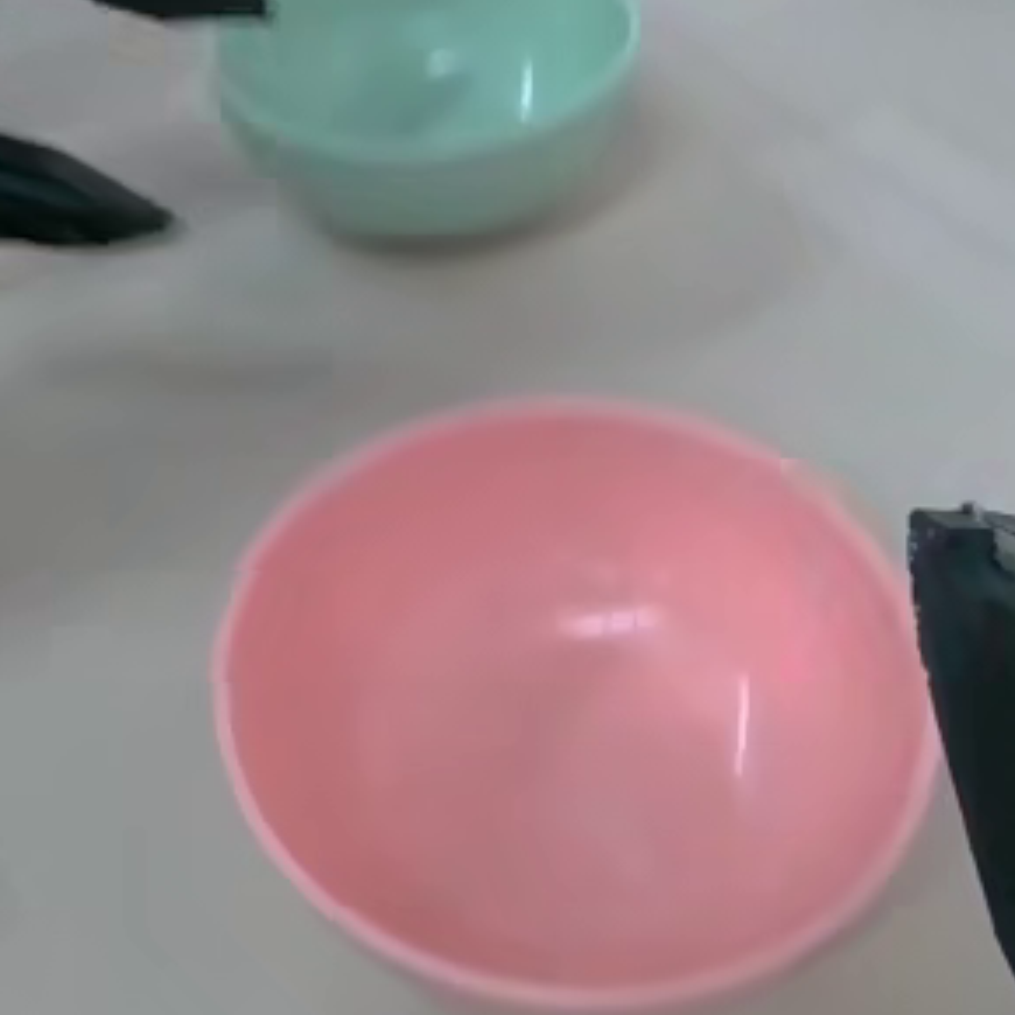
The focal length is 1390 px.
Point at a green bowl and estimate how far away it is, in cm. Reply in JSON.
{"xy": [428, 89], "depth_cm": 46.5}
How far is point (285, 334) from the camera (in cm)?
39.5
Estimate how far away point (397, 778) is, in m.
0.288
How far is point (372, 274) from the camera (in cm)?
40.9
